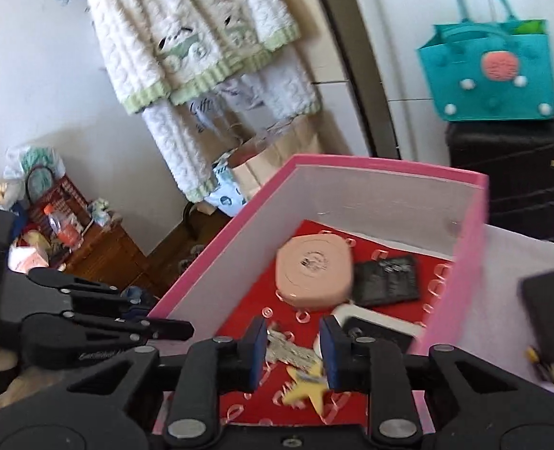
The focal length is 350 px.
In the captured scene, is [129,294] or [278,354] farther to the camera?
[129,294]

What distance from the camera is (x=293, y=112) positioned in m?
1.243

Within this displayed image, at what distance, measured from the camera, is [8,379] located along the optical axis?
0.643ft

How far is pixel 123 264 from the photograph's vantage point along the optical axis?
45.55 inches

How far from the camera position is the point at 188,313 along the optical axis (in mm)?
319

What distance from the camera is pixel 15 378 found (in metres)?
0.200

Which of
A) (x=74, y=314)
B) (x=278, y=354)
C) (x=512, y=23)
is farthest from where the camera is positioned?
(x=512, y=23)

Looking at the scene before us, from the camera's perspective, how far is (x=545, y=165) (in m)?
0.635

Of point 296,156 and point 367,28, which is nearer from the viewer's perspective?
point 296,156

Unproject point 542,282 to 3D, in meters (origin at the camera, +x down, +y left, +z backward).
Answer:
(0.049, -0.240, -0.255)

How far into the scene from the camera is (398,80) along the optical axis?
3.079 feet

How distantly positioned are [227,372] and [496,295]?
29.8 centimetres

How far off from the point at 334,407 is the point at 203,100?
1.481 m

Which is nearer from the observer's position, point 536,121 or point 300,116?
point 536,121

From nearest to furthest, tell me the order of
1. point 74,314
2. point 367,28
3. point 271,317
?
point 74,314
point 271,317
point 367,28

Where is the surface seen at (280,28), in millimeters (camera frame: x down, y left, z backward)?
(-594, -6, -959)

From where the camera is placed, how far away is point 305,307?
33.1cm

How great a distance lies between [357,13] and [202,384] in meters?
1.254

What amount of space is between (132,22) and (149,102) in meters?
0.228

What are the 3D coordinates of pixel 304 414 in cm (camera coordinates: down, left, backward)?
(15.5, -2.1, -26.3)

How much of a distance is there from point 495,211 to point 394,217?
24.01 inches

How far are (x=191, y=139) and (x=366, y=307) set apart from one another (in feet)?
2.777

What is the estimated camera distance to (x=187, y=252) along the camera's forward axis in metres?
1.636
